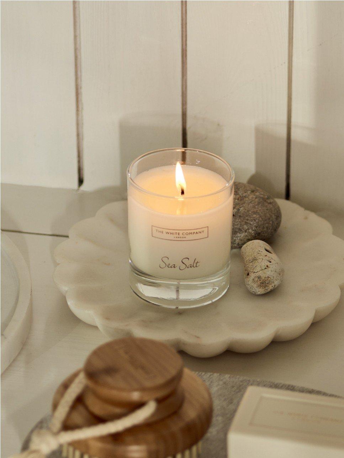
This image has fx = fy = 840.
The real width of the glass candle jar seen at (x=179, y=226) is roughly 6.9 centimeters.
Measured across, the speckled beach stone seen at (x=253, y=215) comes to 4.1 centimeters.
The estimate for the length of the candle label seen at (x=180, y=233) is 3.7 centimeters.
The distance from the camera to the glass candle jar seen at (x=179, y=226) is 55.3 centimeters.
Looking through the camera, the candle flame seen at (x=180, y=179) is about 57.8 centimeters away.
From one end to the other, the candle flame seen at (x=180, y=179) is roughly 2.3 centimeters.
